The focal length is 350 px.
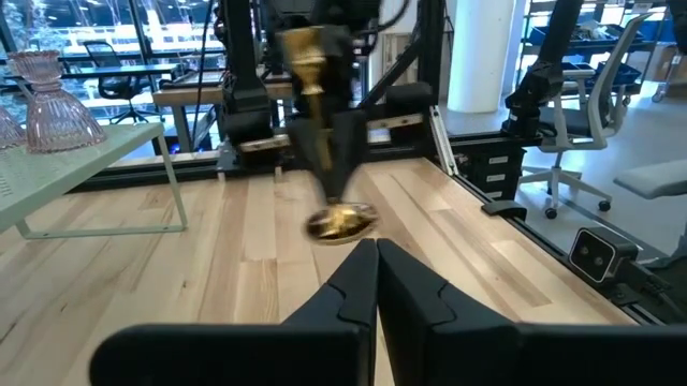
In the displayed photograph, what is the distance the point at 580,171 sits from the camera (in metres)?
2.796

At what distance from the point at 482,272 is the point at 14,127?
54.5cm

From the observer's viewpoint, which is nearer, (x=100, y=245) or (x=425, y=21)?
(x=100, y=245)

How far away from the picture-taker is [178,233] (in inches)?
19.68

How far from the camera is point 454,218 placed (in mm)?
510

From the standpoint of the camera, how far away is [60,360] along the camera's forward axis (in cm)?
30.3

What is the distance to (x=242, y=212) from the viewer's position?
550 millimetres

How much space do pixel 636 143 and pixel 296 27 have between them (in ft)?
14.085

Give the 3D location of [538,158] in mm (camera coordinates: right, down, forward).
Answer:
(1537, -304, 2762)

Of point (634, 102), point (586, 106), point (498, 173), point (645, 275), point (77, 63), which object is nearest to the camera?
point (645, 275)

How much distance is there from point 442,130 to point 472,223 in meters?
0.265

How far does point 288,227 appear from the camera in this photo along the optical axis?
1.646ft

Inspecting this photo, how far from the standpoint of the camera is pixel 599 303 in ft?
1.118

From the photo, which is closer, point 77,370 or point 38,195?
point 38,195

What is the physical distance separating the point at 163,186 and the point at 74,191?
164 millimetres

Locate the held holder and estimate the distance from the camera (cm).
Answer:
(326,139), 29.4 cm

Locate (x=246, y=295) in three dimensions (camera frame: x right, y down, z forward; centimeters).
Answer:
(-10.7, 10.7, 37.3)

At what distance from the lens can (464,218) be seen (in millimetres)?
510
